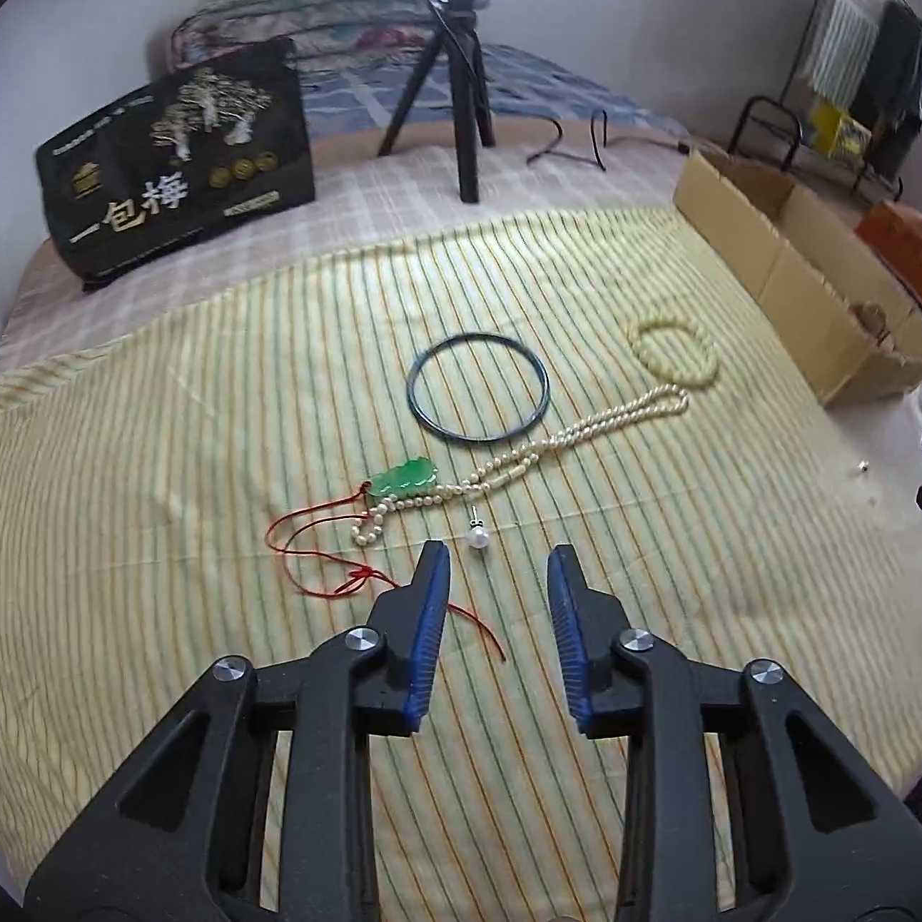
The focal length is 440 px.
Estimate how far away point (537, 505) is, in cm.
18.7
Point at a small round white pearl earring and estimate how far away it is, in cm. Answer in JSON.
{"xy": [475, 537], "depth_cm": 17.5}
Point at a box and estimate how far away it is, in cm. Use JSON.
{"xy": [812, 275], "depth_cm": 21.8}
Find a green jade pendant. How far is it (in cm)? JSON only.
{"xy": [412, 479], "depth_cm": 18.6}
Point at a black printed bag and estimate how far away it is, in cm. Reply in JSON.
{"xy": [205, 150], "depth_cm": 22.5}
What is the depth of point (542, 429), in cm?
20.8
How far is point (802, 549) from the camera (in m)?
0.19
